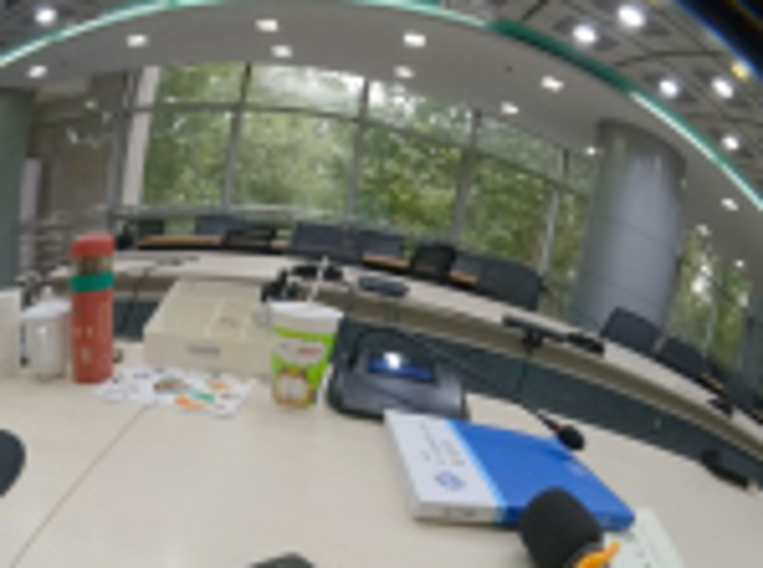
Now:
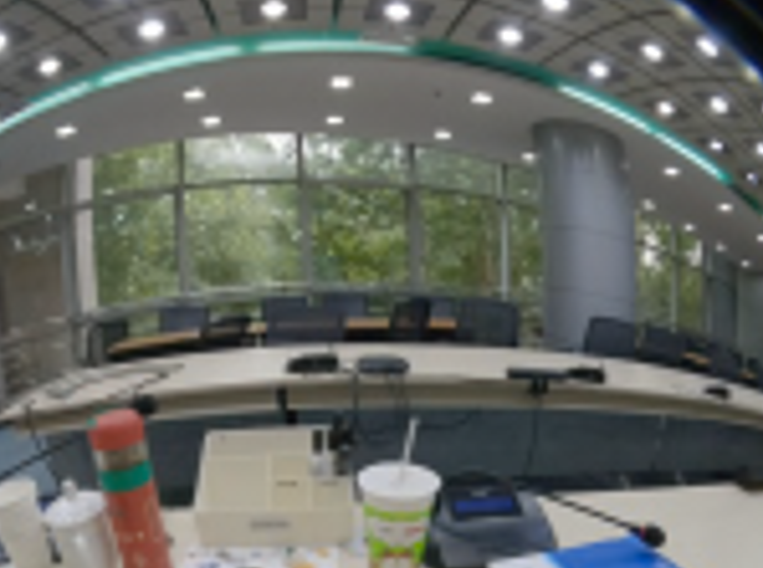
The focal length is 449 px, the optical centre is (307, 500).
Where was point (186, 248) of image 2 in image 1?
[237, 164]
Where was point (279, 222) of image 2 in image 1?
[338, 160]
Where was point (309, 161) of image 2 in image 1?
[379, 107]
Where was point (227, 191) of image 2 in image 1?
[291, 120]
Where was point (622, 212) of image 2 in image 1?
[670, 223]
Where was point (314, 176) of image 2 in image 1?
[381, 122]
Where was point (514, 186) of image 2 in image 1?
[574, 175]
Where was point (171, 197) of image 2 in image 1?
[231, 114]
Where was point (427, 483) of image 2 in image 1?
[331, 315]
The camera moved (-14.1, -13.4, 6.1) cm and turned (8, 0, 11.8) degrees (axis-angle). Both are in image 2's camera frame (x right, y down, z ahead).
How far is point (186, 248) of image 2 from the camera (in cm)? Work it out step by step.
Same point in image 1: (237, 164)
Lens distortion: too large to triangulate
Estimated depth ~ 432.6 cm
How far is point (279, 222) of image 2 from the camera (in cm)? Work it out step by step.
Same point in image 1: (338, 160)
Lens distortion: too large to triangulate
Estimated depth ~ 430.2 cm
